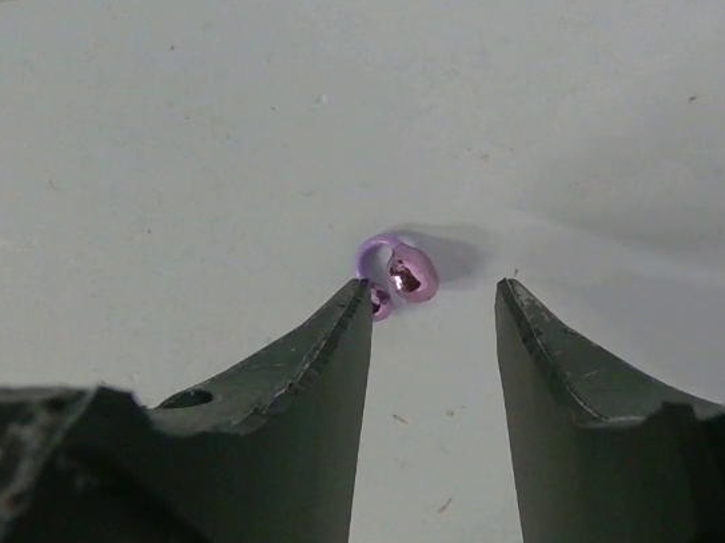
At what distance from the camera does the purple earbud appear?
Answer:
Around 18 cm.
